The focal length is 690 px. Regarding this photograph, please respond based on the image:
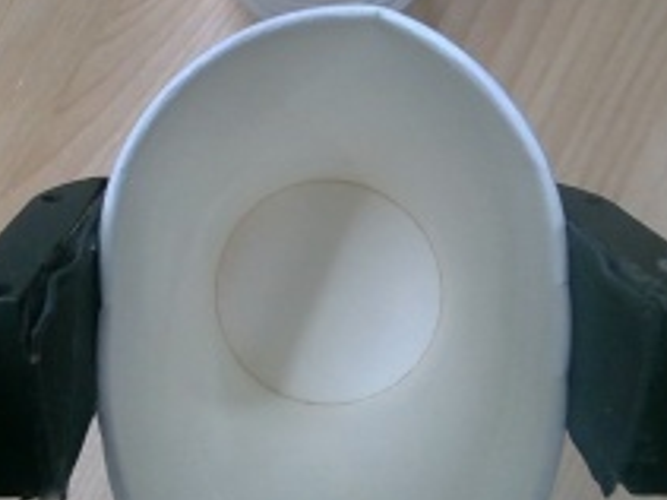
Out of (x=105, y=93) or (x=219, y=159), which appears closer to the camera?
(x=219, y=159)

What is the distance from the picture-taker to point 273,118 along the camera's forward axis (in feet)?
0.344

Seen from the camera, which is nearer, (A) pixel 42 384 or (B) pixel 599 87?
(A) pixel 42 384

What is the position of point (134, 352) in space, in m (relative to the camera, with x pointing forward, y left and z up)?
(0.094, 0.028, -0.014)

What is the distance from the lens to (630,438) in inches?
3.09

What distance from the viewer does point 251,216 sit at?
0.121 metres

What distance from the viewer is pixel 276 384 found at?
0.406 feet

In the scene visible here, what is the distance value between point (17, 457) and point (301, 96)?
62 millimetres

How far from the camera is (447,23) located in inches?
9.08

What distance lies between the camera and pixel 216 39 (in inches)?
9.09

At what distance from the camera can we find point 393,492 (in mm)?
102

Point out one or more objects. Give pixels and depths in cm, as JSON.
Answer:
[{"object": "paper cup", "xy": [330, 333], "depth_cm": 12.3}]

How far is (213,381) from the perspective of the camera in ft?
0.371

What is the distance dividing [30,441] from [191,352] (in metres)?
0.039

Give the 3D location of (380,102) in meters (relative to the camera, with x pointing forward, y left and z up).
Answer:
(0.103, -0.007, 0.022)

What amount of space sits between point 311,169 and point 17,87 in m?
0.160

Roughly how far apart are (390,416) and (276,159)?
47 millimetres

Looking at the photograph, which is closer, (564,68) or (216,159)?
(216,159)
